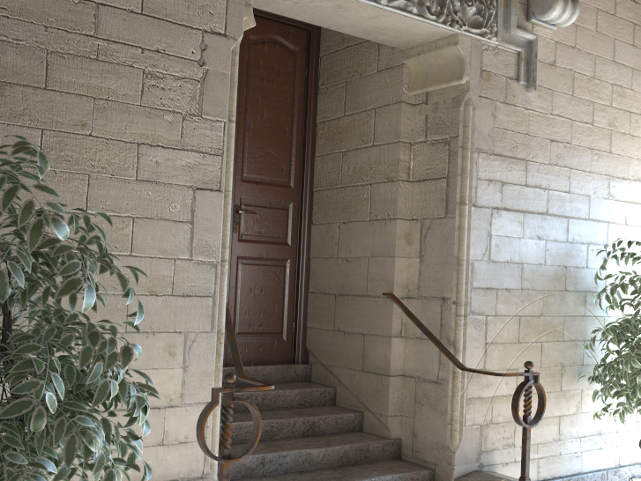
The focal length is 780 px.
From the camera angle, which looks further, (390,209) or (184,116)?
(390,209)

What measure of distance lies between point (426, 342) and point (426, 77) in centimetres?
136

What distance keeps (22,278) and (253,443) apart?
1222 millimetres

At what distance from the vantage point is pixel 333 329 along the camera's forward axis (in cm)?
443

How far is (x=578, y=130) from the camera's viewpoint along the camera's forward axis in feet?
14.2

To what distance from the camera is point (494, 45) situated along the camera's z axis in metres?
3.93

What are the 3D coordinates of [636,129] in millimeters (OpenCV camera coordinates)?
(1888, -662, 4650)

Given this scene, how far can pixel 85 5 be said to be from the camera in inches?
107

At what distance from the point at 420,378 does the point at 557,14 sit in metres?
1.99

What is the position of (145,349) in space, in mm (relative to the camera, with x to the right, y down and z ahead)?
(-630, 394, 2828)

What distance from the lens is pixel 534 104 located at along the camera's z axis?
13.5 feet

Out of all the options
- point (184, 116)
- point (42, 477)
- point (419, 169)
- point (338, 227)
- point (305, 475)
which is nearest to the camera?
point (42, 477)

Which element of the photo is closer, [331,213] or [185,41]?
[185,41]

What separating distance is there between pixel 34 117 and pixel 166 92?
0.49 meters

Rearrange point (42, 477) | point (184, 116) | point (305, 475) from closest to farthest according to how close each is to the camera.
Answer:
point (42, 477)
point (184, 116)
point (305, 475)

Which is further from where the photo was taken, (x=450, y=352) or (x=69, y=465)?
(x=450, y=352)

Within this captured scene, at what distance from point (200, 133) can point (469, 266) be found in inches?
60.8

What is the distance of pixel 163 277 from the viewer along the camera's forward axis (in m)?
2.87

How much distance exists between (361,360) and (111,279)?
1816 mm

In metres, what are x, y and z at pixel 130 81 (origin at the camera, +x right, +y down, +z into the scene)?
(-0.68, -0.57, 2.81)

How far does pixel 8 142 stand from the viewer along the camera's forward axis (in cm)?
256

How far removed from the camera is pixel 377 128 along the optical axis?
4.23 meters

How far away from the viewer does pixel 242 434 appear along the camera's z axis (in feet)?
12.4
